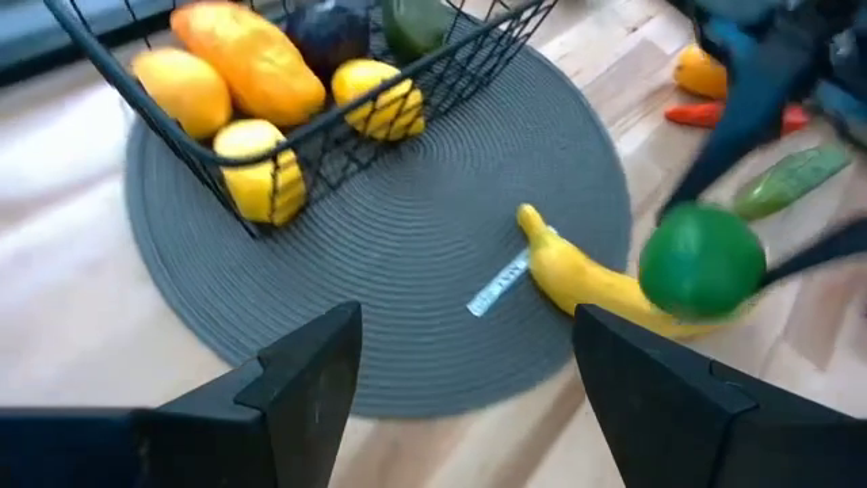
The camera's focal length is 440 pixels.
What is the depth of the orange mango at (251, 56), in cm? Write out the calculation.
True size ~ 5.1 cm
Edge pixels: (225, 81), (280, 31)
Apparent size = sqrt((280 - 225)**2 + (81 - 31)**2) = 74 px
Distance = focal length * true size / apparent size = 440 * 5.1 / 74 = 30.3 cm
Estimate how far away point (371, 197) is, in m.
0.311
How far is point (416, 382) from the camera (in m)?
0.263
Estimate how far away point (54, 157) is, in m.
0.275
